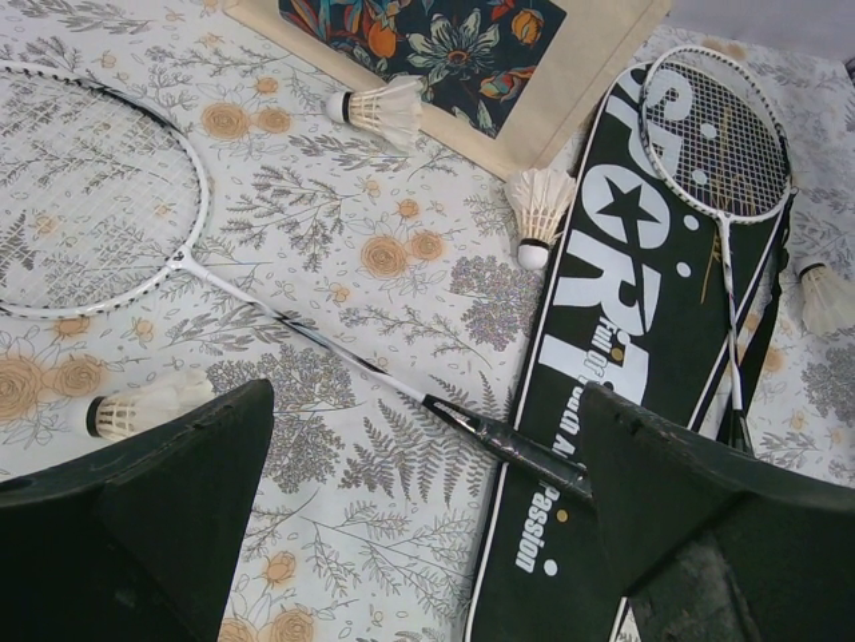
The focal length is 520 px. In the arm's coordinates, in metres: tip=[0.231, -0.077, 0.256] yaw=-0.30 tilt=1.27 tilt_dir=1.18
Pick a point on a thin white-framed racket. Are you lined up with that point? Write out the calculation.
Thin white-framed racket: at (94, 187)
Spot straight below the gripper: (331, 479)
Error right in the picture ≈ -0.199 m
Error up in the picture ≈ 0.207 m
Picture right, in the arm's axes = (cos(yaw), sin(yaw)) = (cos(-0.30), sin(-0.30)) = (0.955, -0.296)
Picture up, in the arm's axes = (-sin(yaw), cos(yaw)) = (0.296, 0.955)
Move = error right * picture right + error up * picture up = -0.199 * (0.955, -0.296) + 0.207 * (0.296, 0.955) = (-0.129, 0.257) m
Target = tip + move = (0.231, -0.077) + (-0.129, 0.257) = (0.102, 0.180) m
Distance to move = sqrt((-0.129)^2 + 0.257^2) = 0.288 m
Lined up (within 0.02 m)? 0.288 >= 0.02, so no
